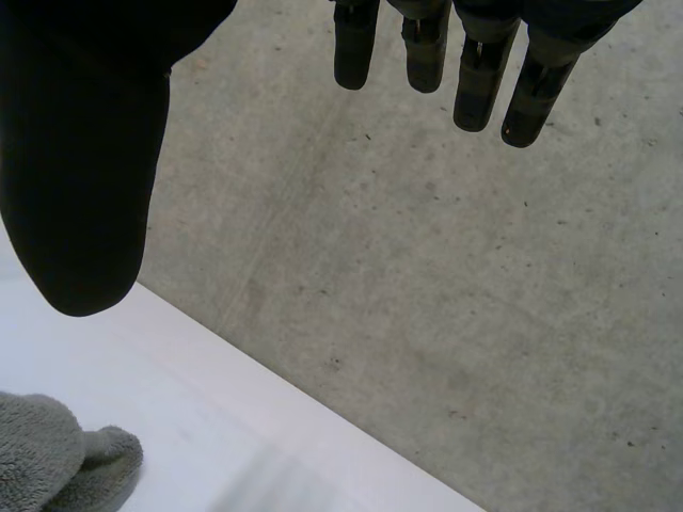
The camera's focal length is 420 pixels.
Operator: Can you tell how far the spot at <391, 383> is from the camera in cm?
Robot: 68.7 centimetres or so.
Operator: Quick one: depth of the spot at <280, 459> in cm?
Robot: 52.4 centimetres, roughly.
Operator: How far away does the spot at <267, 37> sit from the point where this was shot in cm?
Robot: Roughly 71.1 centimetres from the viewpoint.
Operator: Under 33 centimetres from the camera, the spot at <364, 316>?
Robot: Nope.
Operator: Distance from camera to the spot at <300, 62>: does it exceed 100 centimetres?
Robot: Nope.
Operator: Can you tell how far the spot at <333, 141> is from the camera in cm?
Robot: Close to 69.3 centimetres.
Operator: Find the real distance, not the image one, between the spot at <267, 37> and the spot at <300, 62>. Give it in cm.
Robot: Approximately 7.5 centimetres.
